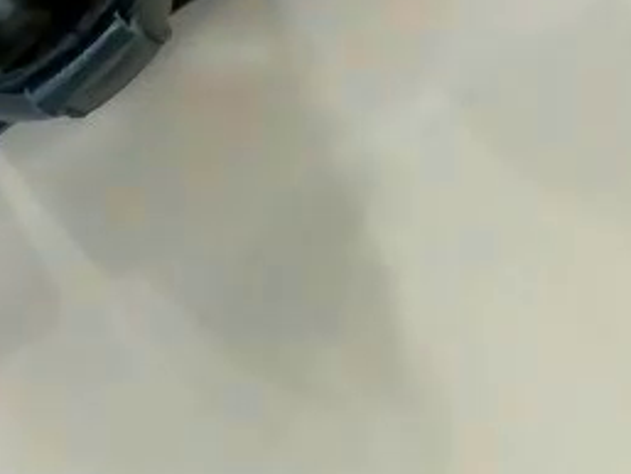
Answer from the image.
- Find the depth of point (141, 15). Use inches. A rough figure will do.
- 6 in
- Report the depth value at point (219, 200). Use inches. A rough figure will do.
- 13 in
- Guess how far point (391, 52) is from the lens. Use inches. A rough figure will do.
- 13 in
